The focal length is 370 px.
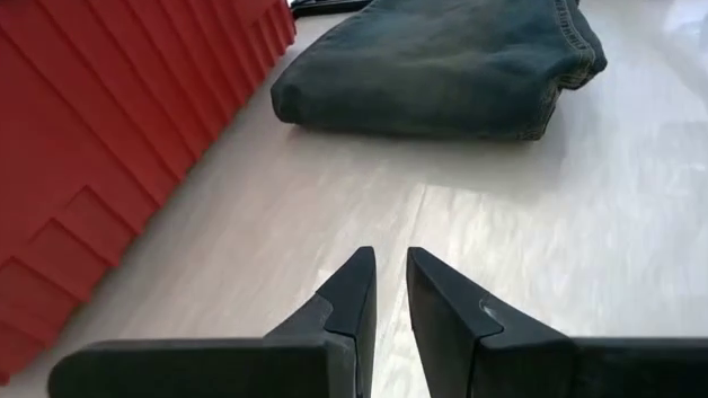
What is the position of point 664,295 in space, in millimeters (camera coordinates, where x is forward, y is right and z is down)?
(200, 174, 54)

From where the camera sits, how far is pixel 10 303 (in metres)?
0.225

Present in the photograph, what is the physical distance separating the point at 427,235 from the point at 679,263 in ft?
0.491

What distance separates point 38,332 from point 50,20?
20.3cm

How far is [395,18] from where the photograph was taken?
431 millimetres

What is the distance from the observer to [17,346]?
0.231 m

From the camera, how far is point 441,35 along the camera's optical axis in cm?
37.1

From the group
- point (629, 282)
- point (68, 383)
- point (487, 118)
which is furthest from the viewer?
point (487, 118)

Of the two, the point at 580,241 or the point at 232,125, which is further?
the point at 232,125

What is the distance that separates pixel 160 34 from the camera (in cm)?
31.3

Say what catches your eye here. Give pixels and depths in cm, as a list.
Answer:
- desk (533, 244): 24.4 cm

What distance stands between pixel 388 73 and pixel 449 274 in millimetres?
278

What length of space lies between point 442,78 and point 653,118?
17.4 centimetres

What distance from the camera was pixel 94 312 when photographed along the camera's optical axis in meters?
0.300

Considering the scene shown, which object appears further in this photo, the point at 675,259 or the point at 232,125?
the point at 232,125

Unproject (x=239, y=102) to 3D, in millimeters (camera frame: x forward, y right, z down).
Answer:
(421, -132, -112)

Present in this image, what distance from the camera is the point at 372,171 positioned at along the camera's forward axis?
33.4cm

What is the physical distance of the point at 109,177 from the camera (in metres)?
0.280
